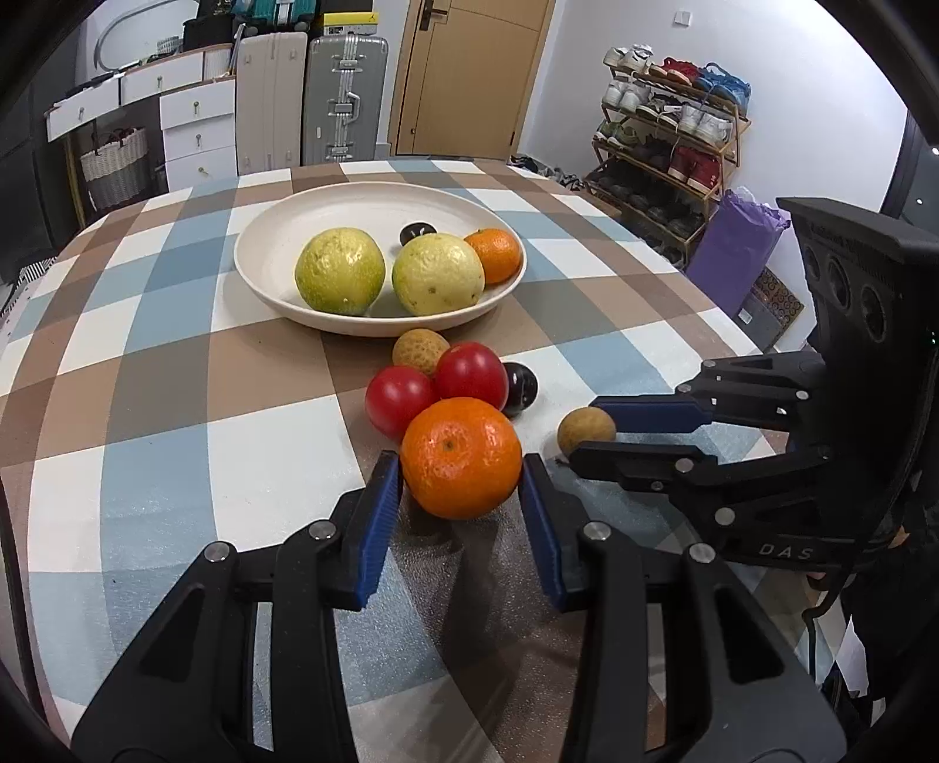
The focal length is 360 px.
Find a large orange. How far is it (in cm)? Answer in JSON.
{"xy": [461, 451], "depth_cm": 10.9}
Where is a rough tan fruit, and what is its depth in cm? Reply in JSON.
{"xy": [585, 425], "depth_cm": 15.1}
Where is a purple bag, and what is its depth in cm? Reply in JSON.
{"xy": [738, 242], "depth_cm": 97.1}
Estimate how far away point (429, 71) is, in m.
1.541
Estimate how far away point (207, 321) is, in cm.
17.8
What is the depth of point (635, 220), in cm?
140.1
